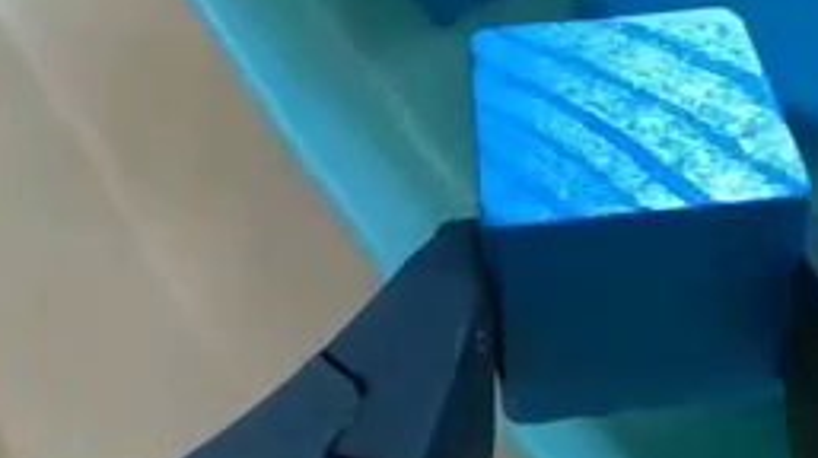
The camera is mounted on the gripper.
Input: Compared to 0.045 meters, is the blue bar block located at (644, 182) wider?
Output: no
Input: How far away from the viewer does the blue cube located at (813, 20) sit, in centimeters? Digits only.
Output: 21
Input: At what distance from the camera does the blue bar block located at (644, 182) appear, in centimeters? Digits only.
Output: 9
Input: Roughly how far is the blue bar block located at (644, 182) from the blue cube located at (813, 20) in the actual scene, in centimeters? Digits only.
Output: 13
